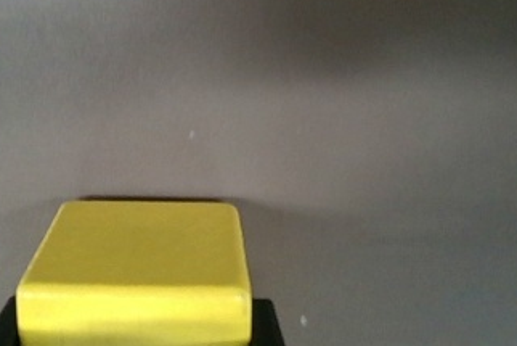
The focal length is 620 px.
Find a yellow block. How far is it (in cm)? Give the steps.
Pixel: (134, 293)
Edge pixels: (21, 338), (248, 344)
Size in the image = √((248 - 21)² + (344 - 338)²) = 227 px
Real size ≈ 4.8 cm
Distance from the camera = focal length · real size / size in the image = 620 · 4.8 / 227 = 13.1 cm
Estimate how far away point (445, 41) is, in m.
0.167
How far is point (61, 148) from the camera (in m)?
0.176
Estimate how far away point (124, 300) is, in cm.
13.0
